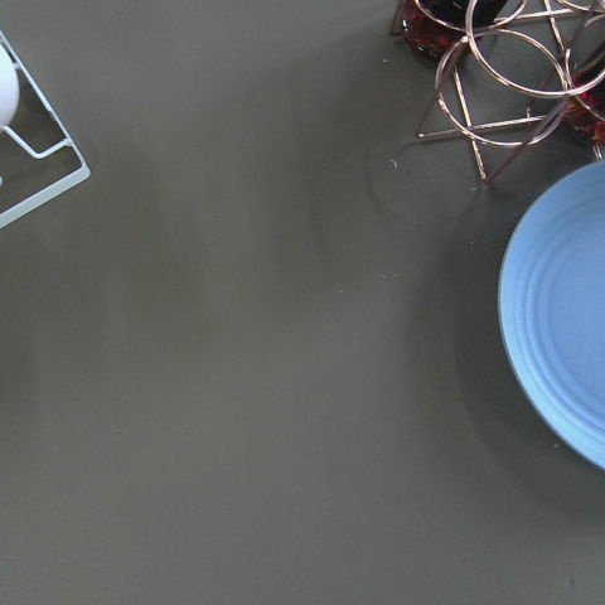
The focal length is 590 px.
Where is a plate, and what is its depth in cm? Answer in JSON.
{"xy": [577, 267], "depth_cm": 41.5}
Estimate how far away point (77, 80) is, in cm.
45.3
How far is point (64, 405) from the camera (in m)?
0.399
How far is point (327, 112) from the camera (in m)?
0.445
